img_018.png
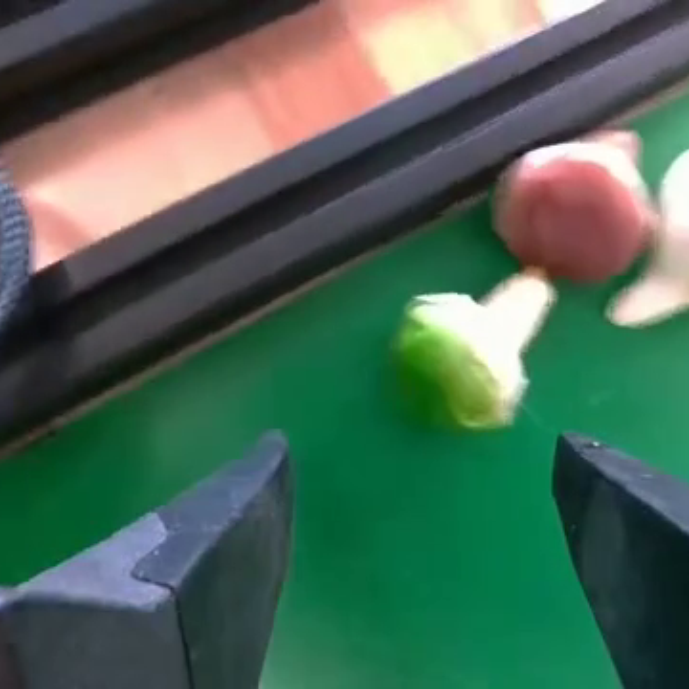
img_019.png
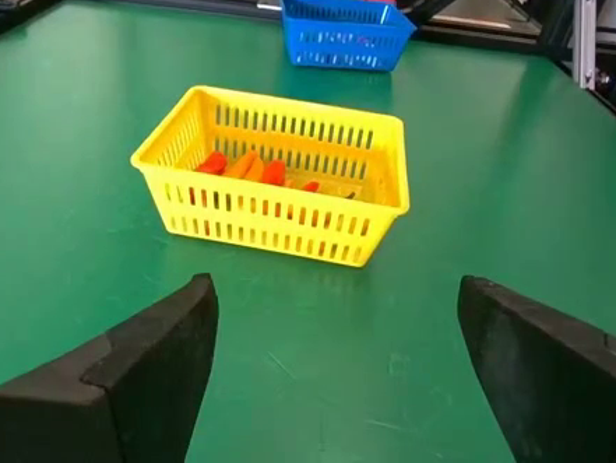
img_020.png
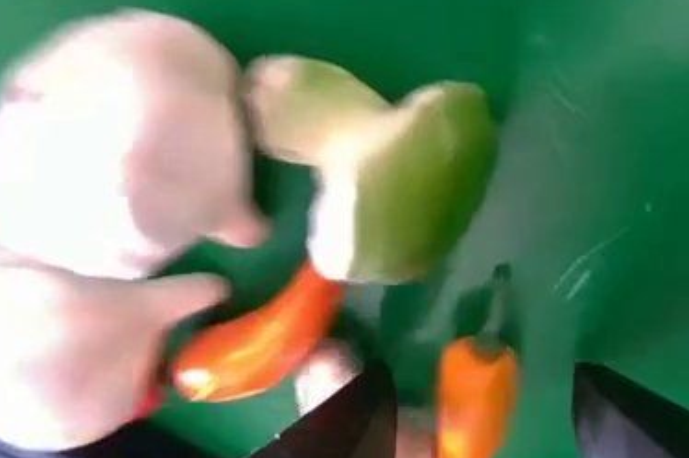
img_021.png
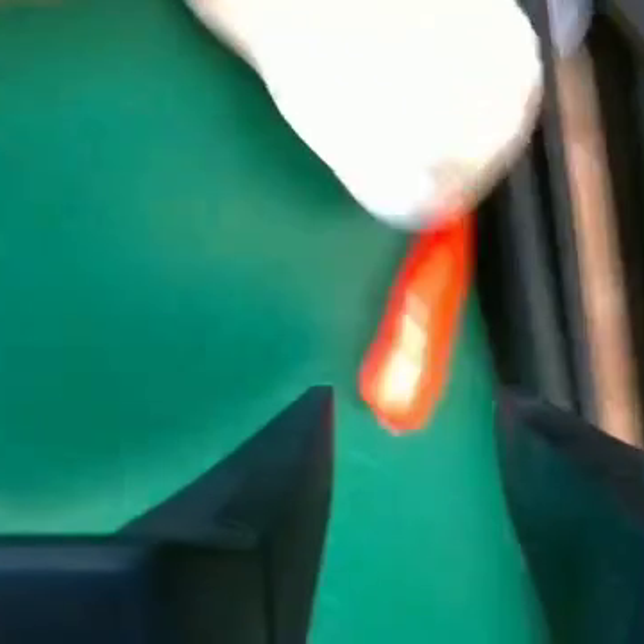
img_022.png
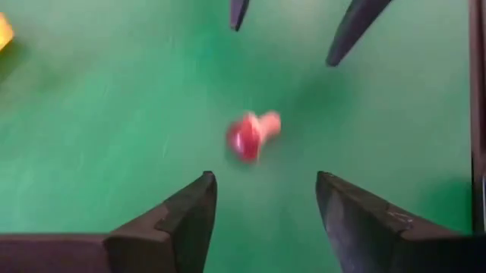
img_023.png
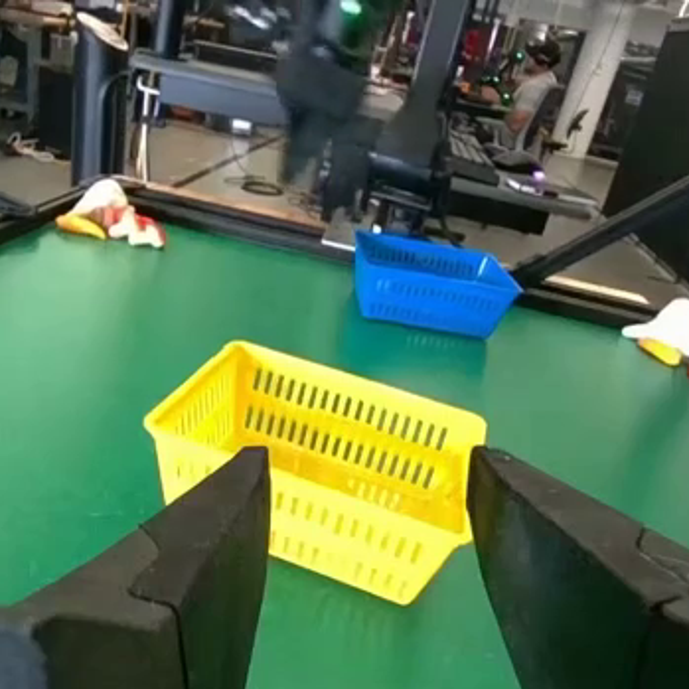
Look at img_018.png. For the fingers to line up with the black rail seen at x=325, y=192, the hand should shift 0.02 meters to the left.
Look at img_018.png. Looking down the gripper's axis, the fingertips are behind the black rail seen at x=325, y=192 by 0.03 meters.
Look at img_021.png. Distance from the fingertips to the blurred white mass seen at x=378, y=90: 0.07 meters.
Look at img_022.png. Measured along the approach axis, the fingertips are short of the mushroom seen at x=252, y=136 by 0.04 meters.
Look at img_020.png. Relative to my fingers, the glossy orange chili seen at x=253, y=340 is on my left.
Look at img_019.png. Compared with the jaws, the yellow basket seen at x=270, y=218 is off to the left.
